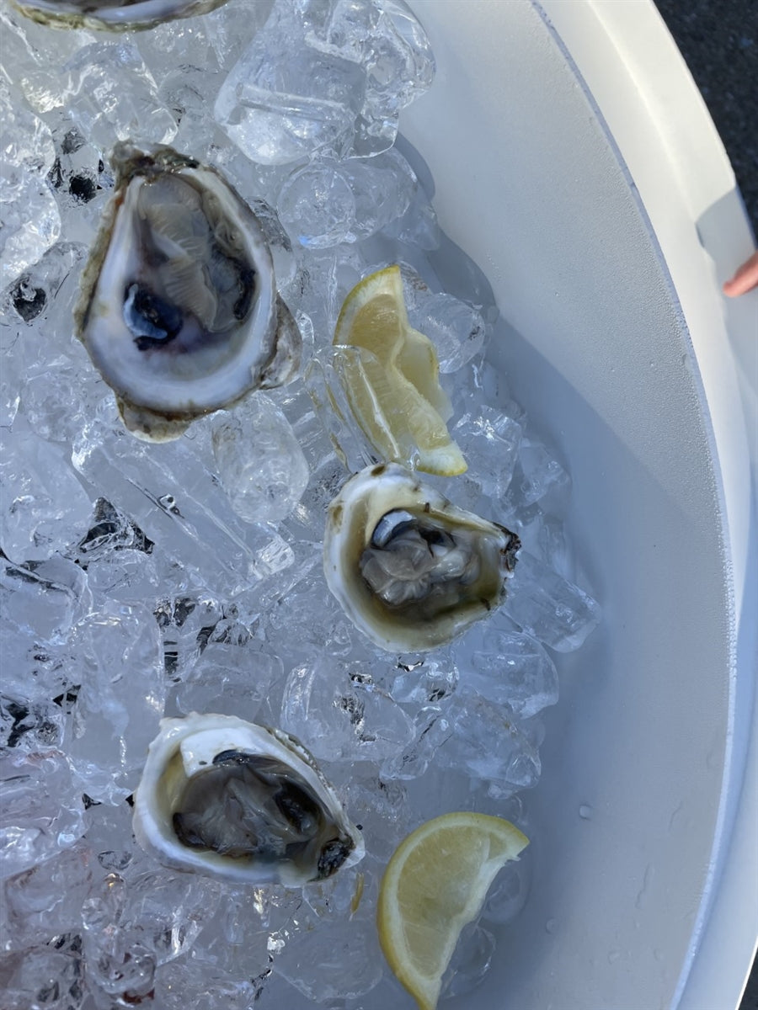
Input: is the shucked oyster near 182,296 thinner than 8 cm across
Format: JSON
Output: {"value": true}
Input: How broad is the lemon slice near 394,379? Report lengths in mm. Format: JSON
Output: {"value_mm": 30}
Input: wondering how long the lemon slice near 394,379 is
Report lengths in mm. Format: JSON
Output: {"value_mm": 64}
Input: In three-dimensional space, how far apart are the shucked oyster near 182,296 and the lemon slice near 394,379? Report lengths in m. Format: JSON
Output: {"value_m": 0.071}
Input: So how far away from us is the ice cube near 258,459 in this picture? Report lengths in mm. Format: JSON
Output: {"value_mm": 414}
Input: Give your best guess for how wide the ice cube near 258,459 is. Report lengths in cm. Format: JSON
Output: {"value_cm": 2.6}
